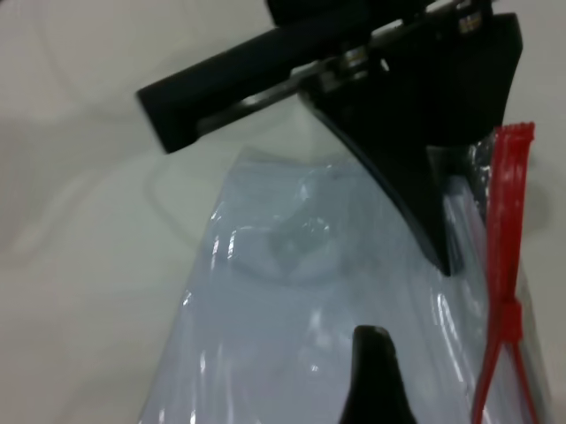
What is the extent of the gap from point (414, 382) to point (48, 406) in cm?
20.5

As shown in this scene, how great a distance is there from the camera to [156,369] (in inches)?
12.06

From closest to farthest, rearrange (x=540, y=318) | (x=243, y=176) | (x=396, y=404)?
(x=396, y=404), (x=540, y=318), (x=243, y=176)

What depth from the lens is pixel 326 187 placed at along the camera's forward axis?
1.083 ft

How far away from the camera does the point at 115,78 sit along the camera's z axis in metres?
0.40

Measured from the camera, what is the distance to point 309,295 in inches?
12.05

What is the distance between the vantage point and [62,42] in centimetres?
42.8

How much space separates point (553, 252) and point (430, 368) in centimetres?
8.9

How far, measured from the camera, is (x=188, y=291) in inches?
12.64

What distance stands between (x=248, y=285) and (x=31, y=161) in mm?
191

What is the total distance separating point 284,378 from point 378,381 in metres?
0.20

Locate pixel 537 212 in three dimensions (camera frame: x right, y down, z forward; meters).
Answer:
(0.140, -0.002, 0.295)

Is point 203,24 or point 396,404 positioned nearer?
point 396,404

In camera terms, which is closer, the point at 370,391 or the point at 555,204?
the point at 370,391

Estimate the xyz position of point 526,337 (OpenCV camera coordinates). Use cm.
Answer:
(12.4, 6.1, 27.1)

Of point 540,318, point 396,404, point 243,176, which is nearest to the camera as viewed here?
point 396,404

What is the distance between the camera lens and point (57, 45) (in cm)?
42.8

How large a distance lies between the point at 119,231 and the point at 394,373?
275mm

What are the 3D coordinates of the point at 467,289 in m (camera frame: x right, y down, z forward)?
(0.099, 0.038, 0.284)

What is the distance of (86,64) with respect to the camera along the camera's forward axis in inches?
16.28

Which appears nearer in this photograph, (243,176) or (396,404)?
(396,404)

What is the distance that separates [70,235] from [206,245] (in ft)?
0.31

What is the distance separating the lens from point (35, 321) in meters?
0.33
